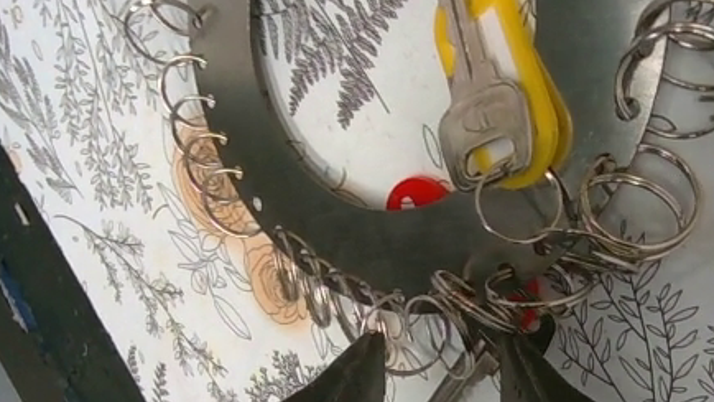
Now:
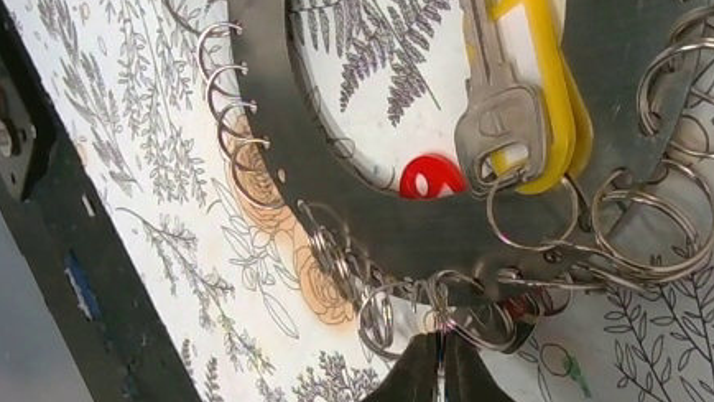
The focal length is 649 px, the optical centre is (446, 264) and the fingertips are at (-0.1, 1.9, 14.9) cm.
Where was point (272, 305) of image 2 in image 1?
[223, 308]
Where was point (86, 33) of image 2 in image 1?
[19, 37]
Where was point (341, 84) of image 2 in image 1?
[290, 89]
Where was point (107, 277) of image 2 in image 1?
[44, 287]
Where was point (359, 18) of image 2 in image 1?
[307, 25]
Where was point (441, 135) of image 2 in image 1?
[391, 137]
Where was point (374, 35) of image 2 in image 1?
[322, 41]
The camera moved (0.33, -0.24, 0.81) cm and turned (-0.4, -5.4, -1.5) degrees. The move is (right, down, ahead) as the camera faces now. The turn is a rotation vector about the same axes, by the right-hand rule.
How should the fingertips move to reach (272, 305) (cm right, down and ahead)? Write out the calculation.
In image 1: (223, 308)
Lens distortion: small, but the point shifts too little to triangulate reliably
Depth ≈ 22.3 cm
Right of the camera = (x − centre x) × depth ÷ focal length = (272 − 446) × 22.3 ÷ 649 = -6.0 cm
Down from the camera = (y − centre y) × depth ÷ focal length = (305 − 264) × 22.3 ÷ 649 = 1.4 cm
Offset = (right, down, depth) − fingertips = (-6.0, 1.4, 22.3) − (-0.1, 1.9, 14.9) = (-5.9, -0.5, 7.4) cm
Would the fingertips close on that exact spot? no
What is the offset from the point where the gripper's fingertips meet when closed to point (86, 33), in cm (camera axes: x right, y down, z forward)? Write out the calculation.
In image 1: (19, 37)
Lens distortion: small, but the point shifts too little to triangulate reliably
Depth ≈ 26.0 cm
Right of the camera ≈ -14.6 cm
Down from the camera ≈ -9.3 cm
Offset = (right, down, depth) − fingertips = (-14.6, -9.3, 26.0) − (-0.1, 1.9, 14.9) = (-14.5, -11.2, 11.1) cm
Would the fingertips close on that exact spot? no
